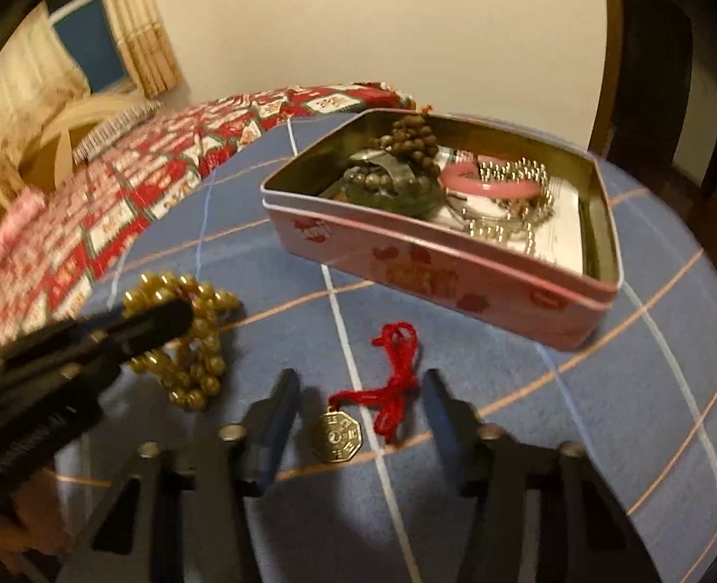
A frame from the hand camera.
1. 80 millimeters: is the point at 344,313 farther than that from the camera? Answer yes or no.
yes
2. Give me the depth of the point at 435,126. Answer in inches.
It's roughly 8.4 inches from the lens.
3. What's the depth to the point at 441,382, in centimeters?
I'd say 10.1 centimeters.
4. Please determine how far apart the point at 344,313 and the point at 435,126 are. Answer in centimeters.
About 18.0 centimeters.
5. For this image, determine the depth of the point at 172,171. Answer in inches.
12.8 inches or so.
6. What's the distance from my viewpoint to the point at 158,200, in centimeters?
29.2 centimeters, roughly.
